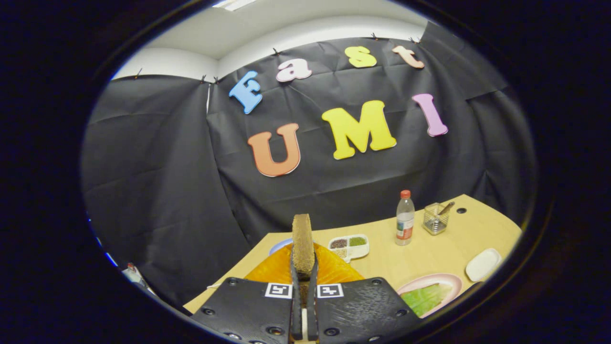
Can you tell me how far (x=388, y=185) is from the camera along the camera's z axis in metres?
0.773

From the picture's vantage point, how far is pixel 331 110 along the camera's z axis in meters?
0.792

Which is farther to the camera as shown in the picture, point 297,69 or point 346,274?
point 297,69

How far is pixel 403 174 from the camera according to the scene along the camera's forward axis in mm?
749

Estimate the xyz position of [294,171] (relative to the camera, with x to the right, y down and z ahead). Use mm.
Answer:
(-88, -17, 861)

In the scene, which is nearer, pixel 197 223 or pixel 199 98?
pixel 197 223

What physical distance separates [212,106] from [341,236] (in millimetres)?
1264

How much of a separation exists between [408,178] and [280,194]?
2.464 feet

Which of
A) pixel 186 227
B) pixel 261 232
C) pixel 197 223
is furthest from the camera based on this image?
pixel 261 232

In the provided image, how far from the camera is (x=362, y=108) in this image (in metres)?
0.757

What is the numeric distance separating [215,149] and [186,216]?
20.60 inches

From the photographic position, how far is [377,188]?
0.786 metres

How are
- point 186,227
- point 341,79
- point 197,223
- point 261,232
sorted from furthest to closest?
point 261,232
point 341,79
point 197,223
point 186,227

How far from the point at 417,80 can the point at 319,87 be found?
0.682 m

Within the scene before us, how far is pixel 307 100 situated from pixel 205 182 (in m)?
0.826

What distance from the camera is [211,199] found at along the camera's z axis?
0.781 meters

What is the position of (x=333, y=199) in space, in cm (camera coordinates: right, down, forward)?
(13.0, 16.2, 83.8)

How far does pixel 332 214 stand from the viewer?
84.5 cm

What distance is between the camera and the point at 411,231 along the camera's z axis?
0.410 metres

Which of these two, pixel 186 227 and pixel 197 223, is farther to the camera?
pixel 197 223

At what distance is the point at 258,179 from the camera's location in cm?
88.6

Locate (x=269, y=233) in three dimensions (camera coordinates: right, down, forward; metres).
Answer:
(-0.241, 0.404, 0.830)

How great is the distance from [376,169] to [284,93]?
2.480ft
